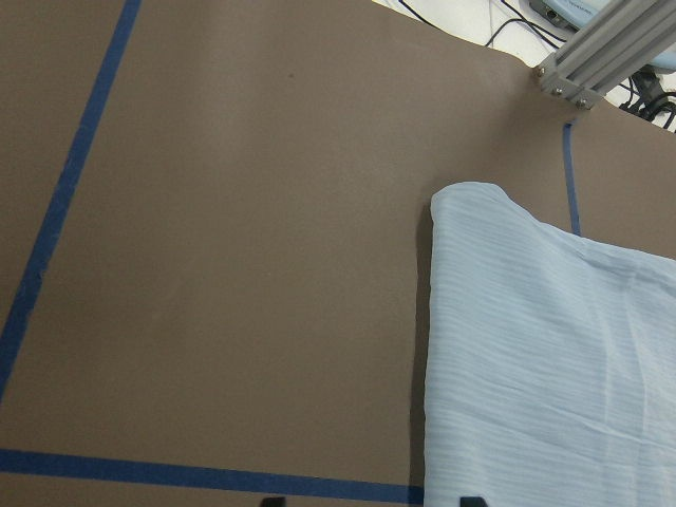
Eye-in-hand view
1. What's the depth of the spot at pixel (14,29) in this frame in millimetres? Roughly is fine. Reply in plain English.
I'd estimate 308 mm.
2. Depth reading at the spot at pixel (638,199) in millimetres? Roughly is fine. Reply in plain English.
Approximately 495 mm.
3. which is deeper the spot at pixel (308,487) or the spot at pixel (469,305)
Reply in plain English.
I'd go with the spot at pixel (469,305).
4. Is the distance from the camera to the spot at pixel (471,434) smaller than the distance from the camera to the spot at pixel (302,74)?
Yes
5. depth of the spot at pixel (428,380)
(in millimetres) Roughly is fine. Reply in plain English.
The depth is 327 mm.
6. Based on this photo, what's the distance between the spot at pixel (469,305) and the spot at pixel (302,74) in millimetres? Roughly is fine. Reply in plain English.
220 mm
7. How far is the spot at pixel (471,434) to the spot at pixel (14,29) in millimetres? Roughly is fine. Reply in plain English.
The distance is about 390 mm.
